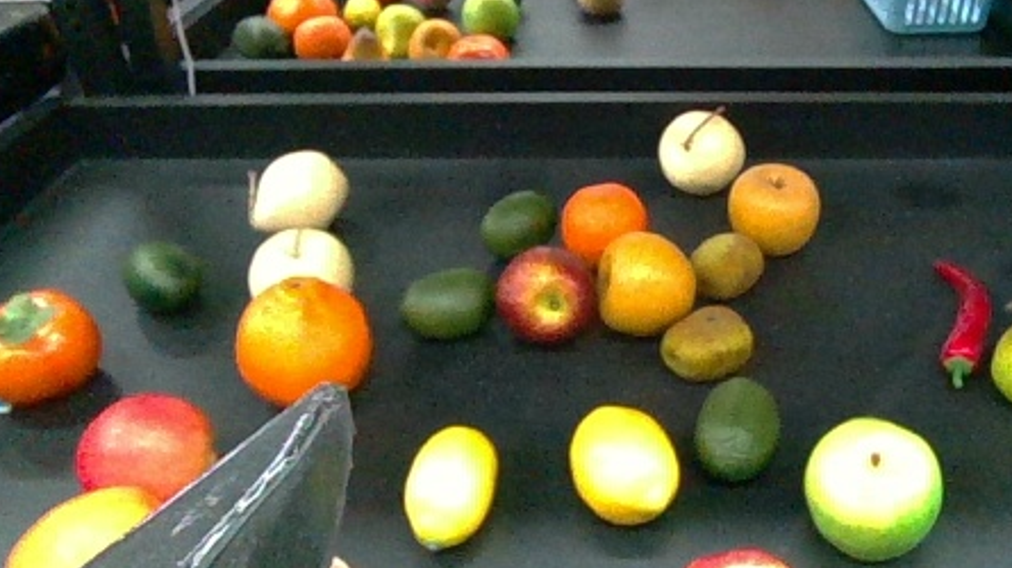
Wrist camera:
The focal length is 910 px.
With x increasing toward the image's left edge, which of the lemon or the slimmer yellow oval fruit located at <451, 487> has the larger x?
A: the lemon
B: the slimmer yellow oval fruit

B

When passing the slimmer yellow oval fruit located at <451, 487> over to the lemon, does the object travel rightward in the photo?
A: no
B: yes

B

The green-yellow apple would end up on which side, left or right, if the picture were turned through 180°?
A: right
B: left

B

